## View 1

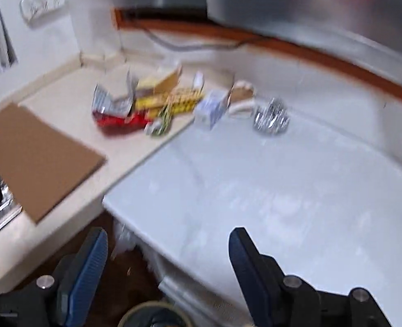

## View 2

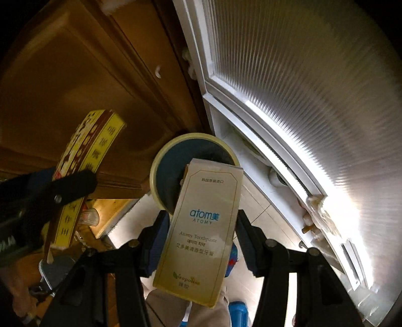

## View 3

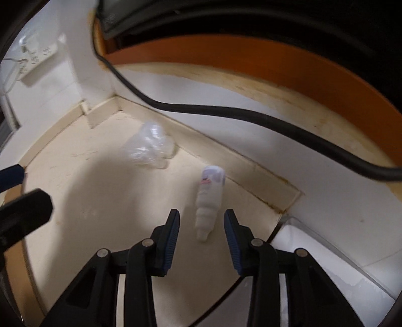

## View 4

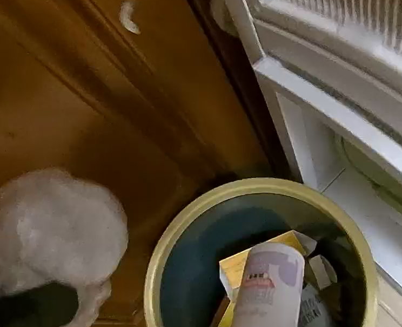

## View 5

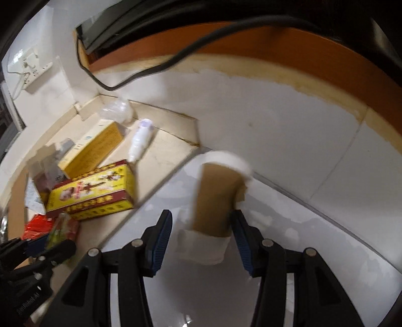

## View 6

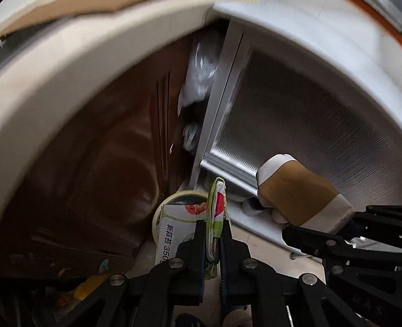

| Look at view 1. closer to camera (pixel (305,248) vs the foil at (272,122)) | Pixel (305,248). |
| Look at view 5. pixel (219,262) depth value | 11.5cm. |
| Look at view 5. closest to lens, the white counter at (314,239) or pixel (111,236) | The white counter at (314,239). |
